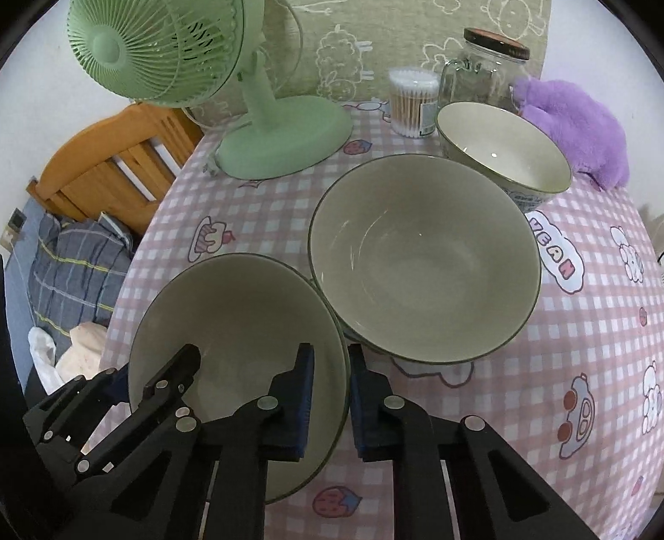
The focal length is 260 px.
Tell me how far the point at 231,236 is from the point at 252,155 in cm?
10.0

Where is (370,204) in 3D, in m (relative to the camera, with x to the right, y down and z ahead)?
(0.023, -0.039, 0.155)

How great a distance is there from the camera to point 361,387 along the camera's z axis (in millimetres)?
86

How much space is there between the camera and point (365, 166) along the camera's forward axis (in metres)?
0.15

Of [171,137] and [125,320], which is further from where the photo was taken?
[171,137]

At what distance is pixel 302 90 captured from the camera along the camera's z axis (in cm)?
32.6

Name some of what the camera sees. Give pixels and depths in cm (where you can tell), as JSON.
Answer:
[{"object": "pink checked tablecloth", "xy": [586, 335]}, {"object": "white patterned bowl", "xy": [505, 147], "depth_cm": 19.1}, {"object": "grey-green bowl", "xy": [241, 317], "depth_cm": 14.7}, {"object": "green desk fan", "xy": [284, 126], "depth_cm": 27.6}, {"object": "glass jar", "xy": [483, 70]}, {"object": "purple plush", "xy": [581, 126]}]

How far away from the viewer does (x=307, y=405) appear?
0.08 meters

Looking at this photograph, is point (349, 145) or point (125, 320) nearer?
point (125, 320)

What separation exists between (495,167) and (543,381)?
0.19 meters

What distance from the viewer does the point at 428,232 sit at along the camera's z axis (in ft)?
0.54

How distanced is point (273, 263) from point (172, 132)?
1.378 ft

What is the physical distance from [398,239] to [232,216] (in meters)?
0.17

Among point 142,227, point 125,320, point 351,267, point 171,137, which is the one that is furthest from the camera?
point 142,227

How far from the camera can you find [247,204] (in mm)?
250

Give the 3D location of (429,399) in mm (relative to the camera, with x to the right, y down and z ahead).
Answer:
(64, 83, 147)

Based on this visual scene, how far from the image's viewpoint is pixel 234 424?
63mm

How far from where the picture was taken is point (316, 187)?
0.25 metres
